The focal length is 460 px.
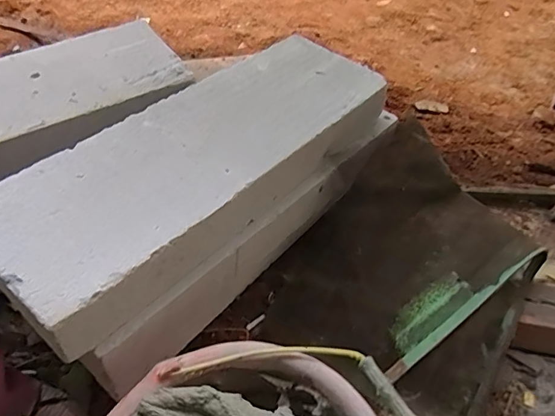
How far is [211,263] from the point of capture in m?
0.564

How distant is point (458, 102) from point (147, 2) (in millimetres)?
1055

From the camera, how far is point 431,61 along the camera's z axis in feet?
4.614

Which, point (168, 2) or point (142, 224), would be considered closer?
point (142, 224)

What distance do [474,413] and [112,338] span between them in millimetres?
504

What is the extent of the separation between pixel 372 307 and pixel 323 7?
3.990 ft

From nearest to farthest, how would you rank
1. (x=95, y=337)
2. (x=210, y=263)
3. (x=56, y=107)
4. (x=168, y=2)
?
1. (x=95, y=337)
2. (x=210, y=263)
3. (x=56, y=107)
4. (x=168, y=2)

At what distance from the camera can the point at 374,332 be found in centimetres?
68.0

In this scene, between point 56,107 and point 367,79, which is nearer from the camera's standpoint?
point 56,107

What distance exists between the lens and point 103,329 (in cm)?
46.2

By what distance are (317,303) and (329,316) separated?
0.026 metres

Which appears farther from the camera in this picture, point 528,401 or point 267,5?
point 267,5

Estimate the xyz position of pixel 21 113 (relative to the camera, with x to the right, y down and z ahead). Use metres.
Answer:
(-0.350, -0.129, 0.629)

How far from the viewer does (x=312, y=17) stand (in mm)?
1527

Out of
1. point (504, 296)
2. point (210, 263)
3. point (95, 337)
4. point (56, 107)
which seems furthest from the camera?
point (504, 296)

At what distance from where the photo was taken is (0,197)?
50.6 cm

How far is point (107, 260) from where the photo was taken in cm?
45.7

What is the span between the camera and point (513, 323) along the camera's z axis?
70.9 centimetres

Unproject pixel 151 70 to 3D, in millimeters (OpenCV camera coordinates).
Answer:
(-192, -210, 703)

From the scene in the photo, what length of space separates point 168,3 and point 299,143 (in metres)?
1.182

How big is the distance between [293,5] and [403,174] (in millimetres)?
936

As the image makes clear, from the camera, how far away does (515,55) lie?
1501 millimetres

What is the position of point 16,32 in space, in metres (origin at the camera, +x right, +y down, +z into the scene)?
(-0.785, -0.527, 1.385)
